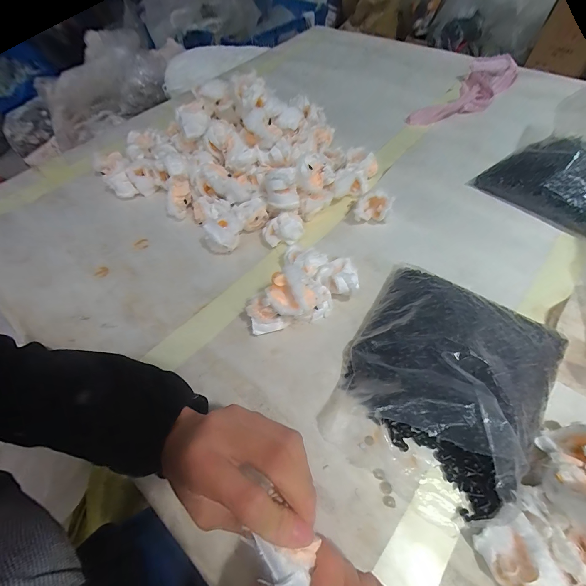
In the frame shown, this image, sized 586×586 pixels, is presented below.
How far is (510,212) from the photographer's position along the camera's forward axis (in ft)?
1.488

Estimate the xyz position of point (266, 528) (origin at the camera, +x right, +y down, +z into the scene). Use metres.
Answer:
(-0.015, 0.129, 0.162)

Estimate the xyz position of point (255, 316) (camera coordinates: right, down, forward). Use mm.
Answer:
(-44, 28, 349)

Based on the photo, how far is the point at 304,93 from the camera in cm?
61.6

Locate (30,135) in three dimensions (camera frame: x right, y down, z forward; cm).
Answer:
(-138.6, -83.3, 156.2)

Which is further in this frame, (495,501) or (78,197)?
(78,197)

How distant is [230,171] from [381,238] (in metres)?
0.252

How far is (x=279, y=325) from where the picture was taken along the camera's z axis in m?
0.354

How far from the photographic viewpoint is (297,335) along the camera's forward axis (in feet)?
1.198

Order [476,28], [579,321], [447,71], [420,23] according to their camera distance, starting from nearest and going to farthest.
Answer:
[579,321] → [447,71] → [476,28] → [420,23]

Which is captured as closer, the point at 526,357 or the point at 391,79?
the point at 526,357

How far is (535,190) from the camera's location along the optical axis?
0.434m

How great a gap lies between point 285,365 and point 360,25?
224.1 centimetres

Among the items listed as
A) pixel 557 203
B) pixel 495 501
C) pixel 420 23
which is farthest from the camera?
pixel 420 23

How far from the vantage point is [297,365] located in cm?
34.4

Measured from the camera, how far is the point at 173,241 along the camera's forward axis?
0.460 metres

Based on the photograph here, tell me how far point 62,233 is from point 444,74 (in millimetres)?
862

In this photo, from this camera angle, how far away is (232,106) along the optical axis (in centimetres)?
49.7

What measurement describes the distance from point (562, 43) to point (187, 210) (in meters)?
1.979

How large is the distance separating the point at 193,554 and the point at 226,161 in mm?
463

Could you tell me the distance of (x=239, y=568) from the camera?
0.248 m

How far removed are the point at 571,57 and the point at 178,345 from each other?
2180mm

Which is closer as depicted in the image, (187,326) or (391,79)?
(187,326)
